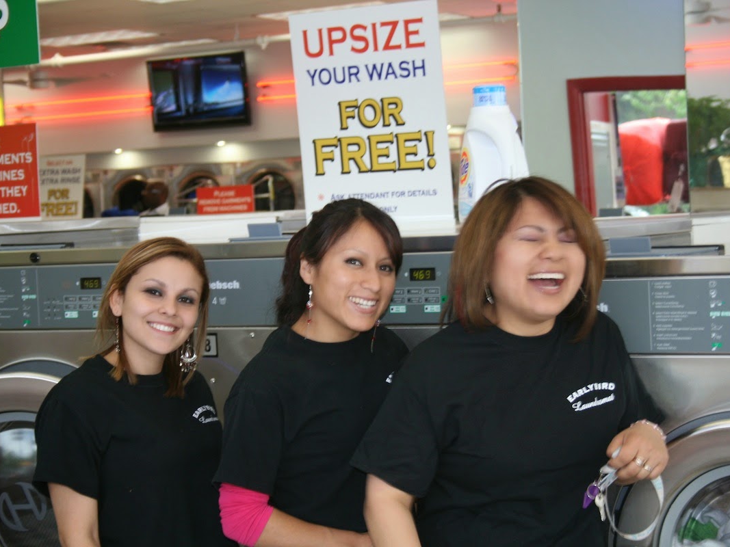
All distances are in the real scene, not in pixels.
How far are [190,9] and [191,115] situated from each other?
8.20ft

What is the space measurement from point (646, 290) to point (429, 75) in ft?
2.93

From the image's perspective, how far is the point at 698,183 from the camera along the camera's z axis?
3.19 meters

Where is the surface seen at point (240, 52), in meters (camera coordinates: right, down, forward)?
(-1.60, -2.84, 11.87)

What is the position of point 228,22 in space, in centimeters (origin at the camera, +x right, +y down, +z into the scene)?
(-160, -294, 1081)

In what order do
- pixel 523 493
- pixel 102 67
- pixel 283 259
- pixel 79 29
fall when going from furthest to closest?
pixel 102 67, pixel 79 29, pixel 283 259, pixel 523 493

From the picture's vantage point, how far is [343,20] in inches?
101

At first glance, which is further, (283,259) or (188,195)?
(188,195)

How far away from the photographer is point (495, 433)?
5.16 ft

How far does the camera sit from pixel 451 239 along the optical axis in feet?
7.01

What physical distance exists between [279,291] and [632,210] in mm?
2375

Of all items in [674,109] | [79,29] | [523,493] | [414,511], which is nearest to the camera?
[523,493]

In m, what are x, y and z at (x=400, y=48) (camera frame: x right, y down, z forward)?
(0.10, -0.61, 2.51)

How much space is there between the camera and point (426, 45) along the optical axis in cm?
249

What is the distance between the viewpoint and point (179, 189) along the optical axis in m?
12.4

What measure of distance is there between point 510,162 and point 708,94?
3.84ft

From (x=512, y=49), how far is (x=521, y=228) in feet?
32.4

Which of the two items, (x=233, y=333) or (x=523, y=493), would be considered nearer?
(x=523, y=493)

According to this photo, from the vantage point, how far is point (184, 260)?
205 cm

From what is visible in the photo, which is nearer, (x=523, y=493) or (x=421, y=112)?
(x=523, y=493)

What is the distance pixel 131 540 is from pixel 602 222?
157cm

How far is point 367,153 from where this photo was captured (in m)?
2.54

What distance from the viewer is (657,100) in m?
4.11
